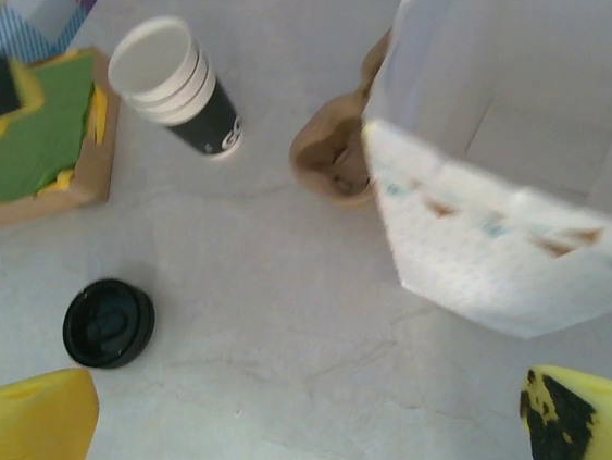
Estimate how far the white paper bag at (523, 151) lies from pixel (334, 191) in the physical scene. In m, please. 0.184
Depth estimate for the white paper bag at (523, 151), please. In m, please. 0.402
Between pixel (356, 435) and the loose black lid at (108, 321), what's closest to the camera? pixel (356, 435)
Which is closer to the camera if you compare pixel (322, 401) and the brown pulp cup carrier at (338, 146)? pixel (322, 401)
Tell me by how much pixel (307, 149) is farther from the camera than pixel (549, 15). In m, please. 0.092
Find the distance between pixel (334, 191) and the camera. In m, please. 0.387
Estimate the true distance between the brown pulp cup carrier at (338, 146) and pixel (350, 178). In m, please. 0.037
